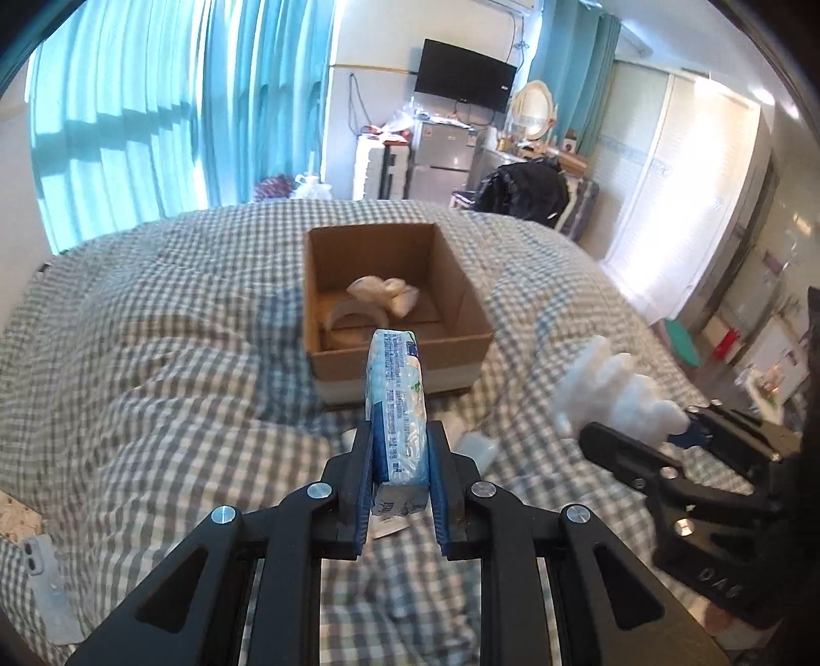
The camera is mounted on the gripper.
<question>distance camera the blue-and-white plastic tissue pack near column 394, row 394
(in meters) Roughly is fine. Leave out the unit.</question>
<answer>0.12</answer>
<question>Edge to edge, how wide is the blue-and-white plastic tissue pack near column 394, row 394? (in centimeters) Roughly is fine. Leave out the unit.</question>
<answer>2</answer>
